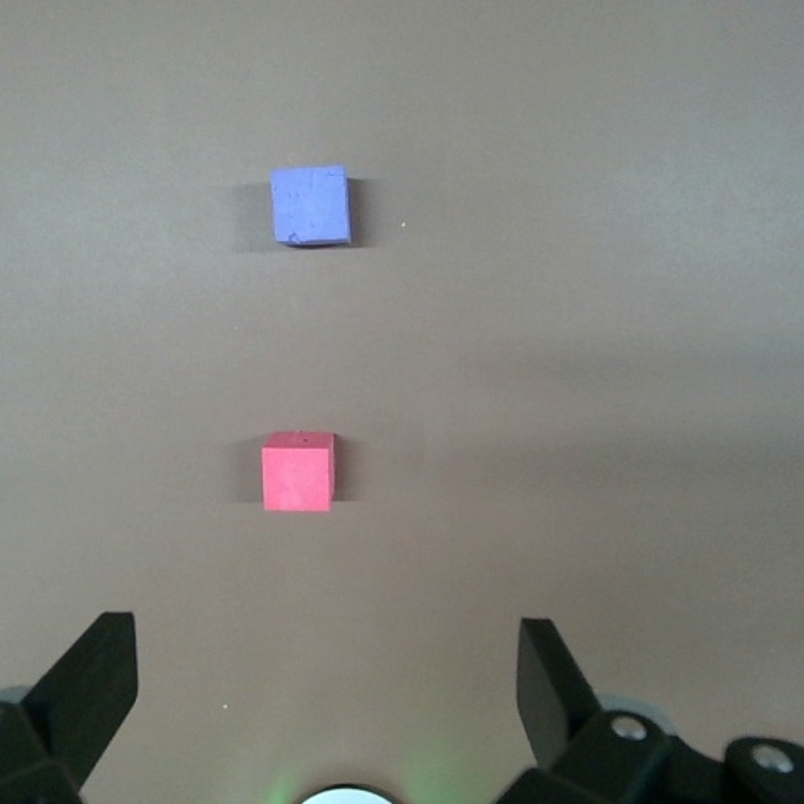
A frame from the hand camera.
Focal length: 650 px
### When handing tools across in bottom-to-top image order, which of the red-pink cube near x=298, y=459 or the block near x=309, y=196 passes over last?
the block

### If the photo is rotated 90 degrees clockwise, which ends up farther left: the block near x=309, y=196 or the red-pink cube near x=298, y=459?
the red-pink cube

